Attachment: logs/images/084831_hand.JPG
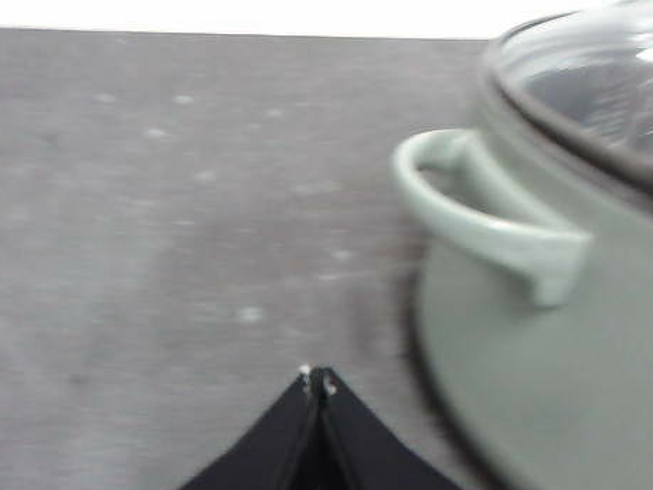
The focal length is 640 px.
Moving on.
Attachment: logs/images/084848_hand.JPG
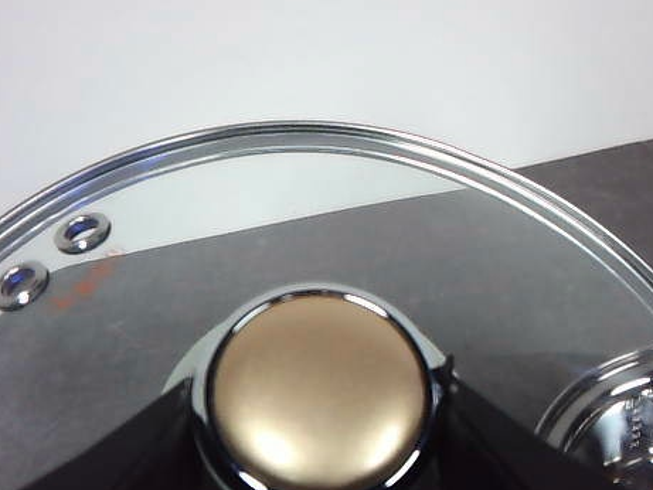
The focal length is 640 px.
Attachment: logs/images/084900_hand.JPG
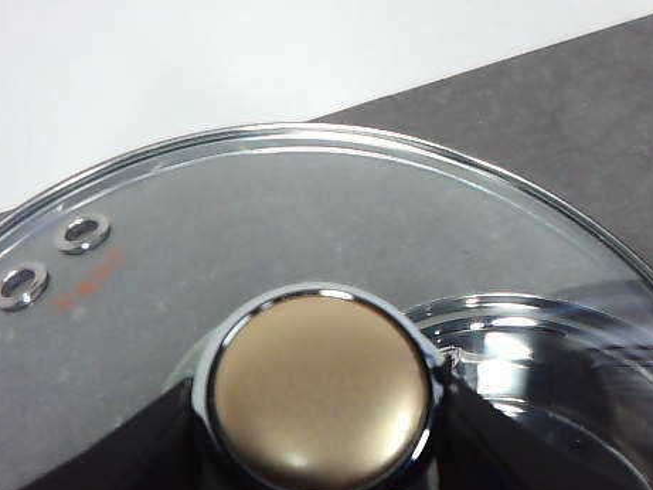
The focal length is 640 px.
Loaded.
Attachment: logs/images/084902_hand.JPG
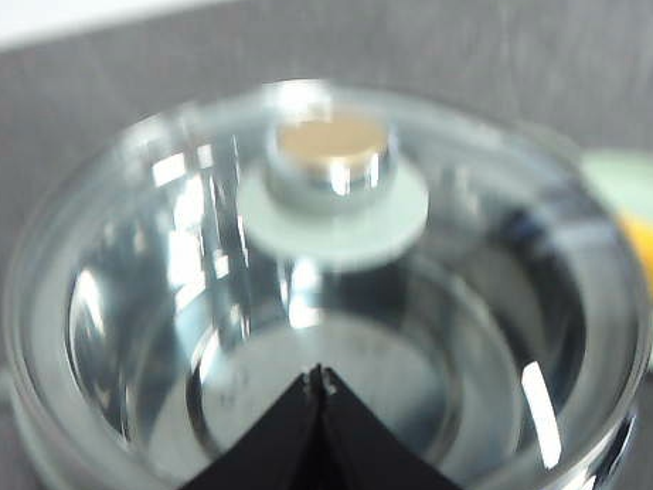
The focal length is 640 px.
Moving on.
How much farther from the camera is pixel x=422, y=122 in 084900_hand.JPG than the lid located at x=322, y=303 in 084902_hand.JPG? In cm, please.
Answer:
42.8 cm.
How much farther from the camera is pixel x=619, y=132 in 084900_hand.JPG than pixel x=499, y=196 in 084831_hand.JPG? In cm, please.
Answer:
53.1 cm.
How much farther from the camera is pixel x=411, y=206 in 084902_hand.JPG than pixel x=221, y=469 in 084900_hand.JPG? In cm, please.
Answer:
11.7 cm.
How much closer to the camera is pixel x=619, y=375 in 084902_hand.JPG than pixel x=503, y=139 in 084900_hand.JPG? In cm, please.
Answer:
52.8 cm.
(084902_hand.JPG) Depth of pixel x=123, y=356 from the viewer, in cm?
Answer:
28.7 cm.
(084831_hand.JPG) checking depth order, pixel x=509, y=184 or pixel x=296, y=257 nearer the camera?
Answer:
Pixel x=509, y=184.
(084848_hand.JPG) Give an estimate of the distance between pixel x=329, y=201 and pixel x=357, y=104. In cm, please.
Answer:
12.2 cm.
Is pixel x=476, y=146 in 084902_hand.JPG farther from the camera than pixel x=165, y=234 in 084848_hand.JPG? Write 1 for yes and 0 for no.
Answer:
0
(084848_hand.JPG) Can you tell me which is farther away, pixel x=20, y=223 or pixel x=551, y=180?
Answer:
Pixel x=551, y=180.
